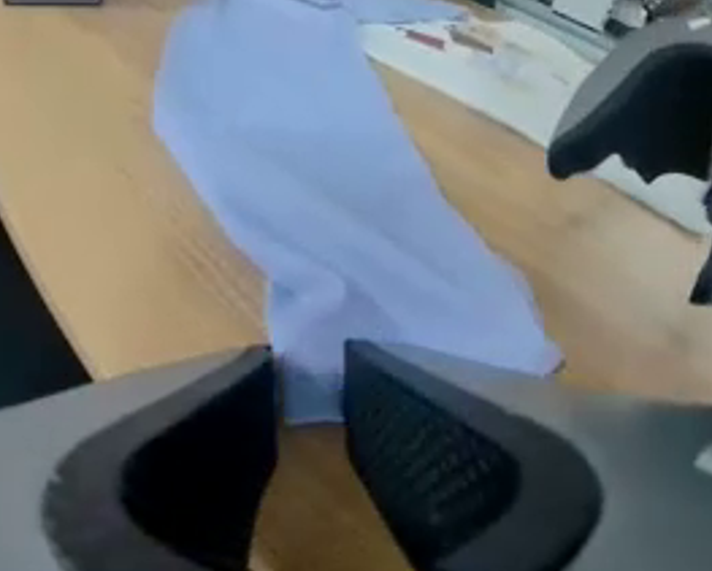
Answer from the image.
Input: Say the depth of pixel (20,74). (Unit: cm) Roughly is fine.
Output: 16 cm
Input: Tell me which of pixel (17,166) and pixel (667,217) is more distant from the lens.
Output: pixel (667,217)
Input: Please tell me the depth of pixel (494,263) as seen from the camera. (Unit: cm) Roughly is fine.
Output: 18 cm
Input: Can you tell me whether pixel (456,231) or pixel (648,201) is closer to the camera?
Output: pixel (456,231)
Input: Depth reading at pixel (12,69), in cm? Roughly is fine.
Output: 16 cm
